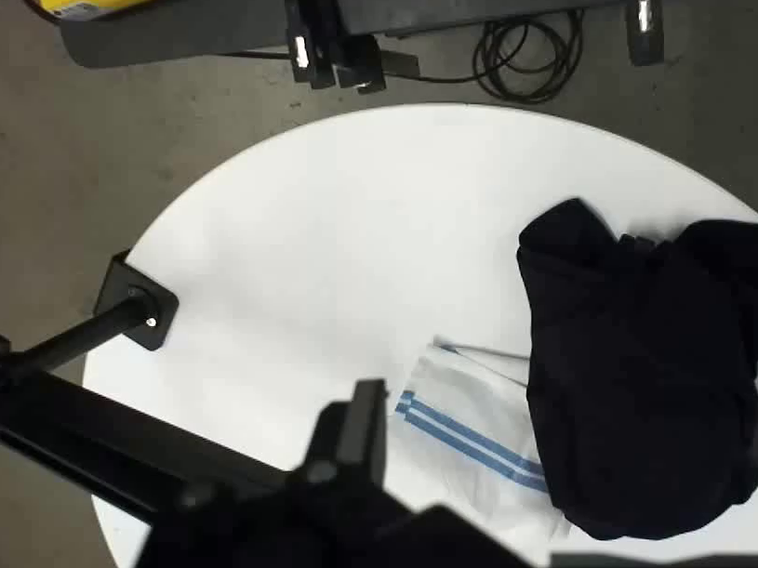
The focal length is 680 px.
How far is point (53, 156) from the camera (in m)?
1.592
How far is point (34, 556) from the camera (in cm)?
221.3
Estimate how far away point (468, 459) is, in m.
0.659
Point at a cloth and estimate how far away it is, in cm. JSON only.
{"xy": [646, 391], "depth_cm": 55.1}
